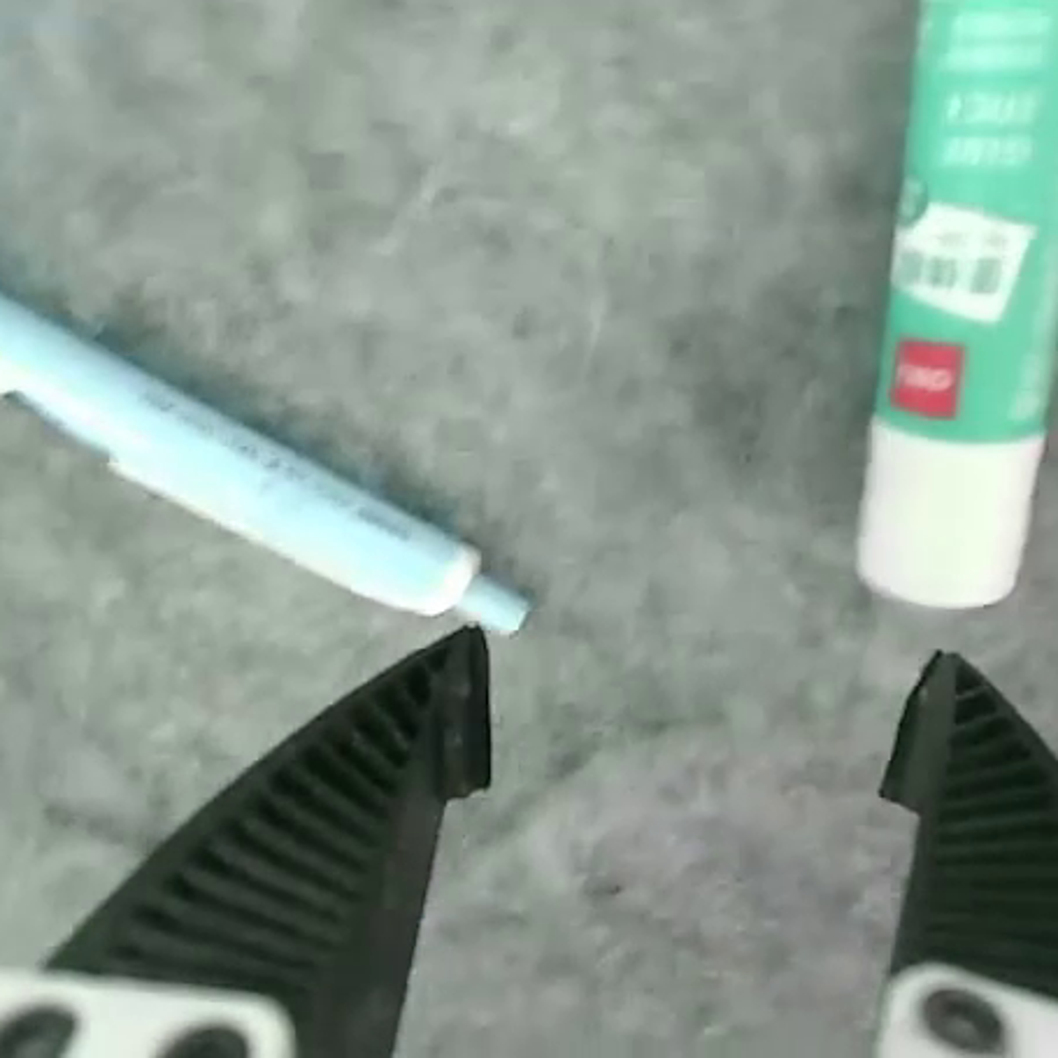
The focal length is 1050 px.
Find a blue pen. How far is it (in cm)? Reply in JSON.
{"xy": [163, 440], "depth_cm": 14.2}
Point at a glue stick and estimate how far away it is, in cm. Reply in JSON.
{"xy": [982, 268], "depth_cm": 12.2}
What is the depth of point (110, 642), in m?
0.16
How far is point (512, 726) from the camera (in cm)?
16.0
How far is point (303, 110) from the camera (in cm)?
13.1
